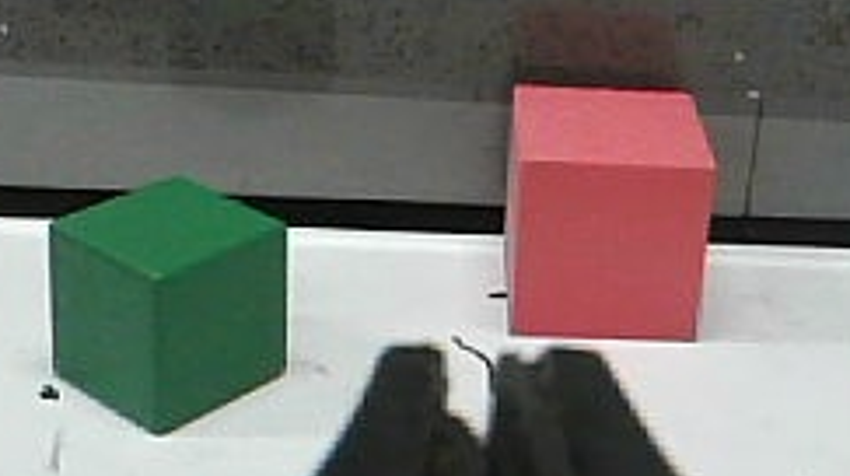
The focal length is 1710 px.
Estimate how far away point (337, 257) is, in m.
0.573
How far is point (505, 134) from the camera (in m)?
0.587
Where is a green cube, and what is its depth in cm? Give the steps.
Location: (166, 299)
Opposite edges: (167, 180), (167, 432)
Size in pixels = 432 - 180 = 252 px
Physical size ≈ 7.3 cm
Distance from the camera = focal length * physical size / size in pixels = 1710 * 7.3 / 252 = 49.5 cm
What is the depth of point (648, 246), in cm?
52.1
